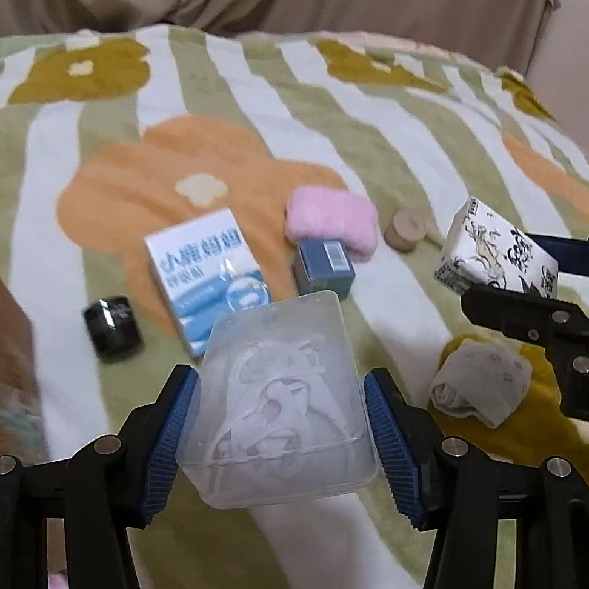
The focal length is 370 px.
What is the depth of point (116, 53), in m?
0.524
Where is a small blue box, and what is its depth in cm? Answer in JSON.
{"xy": [323, 266], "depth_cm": 27.3}
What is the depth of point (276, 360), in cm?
12.1
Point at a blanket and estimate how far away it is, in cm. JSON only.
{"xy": [64, 148], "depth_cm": 34.8}
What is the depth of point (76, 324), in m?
0.234
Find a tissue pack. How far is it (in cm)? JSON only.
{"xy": [485, 249], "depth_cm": 15.0}
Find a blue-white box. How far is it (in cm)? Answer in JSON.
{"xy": [206, 269], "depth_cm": 24.3}
